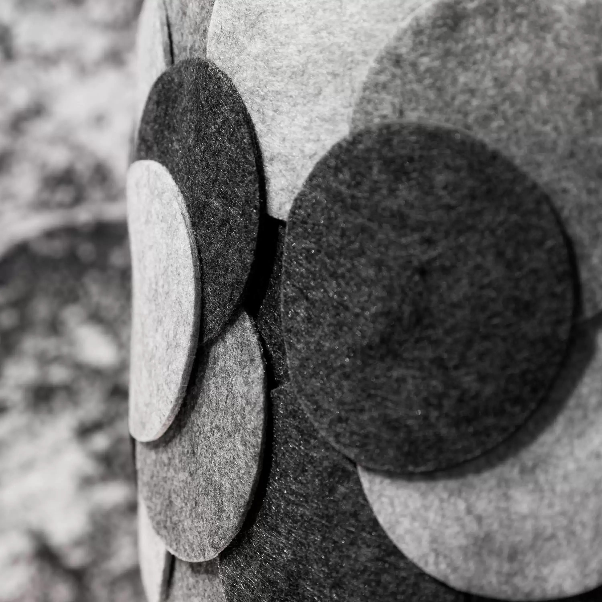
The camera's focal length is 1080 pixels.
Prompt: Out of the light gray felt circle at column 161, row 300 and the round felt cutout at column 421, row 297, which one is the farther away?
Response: the light gray felt circle

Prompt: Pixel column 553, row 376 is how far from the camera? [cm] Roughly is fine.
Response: about 18 cm

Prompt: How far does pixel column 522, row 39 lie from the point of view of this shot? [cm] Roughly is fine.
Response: about 18 cm

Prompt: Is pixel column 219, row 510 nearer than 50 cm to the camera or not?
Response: yes

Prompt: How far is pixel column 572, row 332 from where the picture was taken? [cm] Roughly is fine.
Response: about 18 cm

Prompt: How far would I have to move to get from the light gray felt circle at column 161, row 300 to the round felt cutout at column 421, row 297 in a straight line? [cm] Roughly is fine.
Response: about 7 cm

